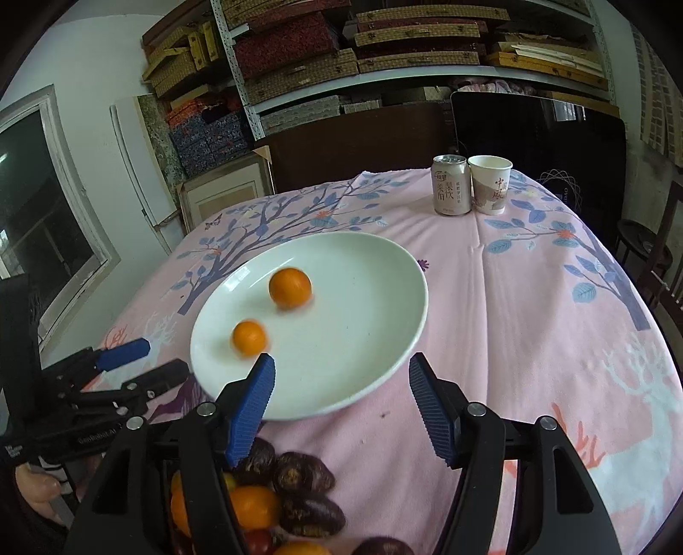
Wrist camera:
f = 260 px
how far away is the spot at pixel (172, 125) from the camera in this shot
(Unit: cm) The spot at pixel (172, 125) sits about 111.8 cm away.
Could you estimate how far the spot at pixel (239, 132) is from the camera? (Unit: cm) Roughly 114.1 cm.
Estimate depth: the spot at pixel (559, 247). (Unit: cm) 24.9 cm.
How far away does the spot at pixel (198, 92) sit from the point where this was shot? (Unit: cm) The depth is 103.5 cm.
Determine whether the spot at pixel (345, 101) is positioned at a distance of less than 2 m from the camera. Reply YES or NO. YES
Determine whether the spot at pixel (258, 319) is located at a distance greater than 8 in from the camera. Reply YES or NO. YES
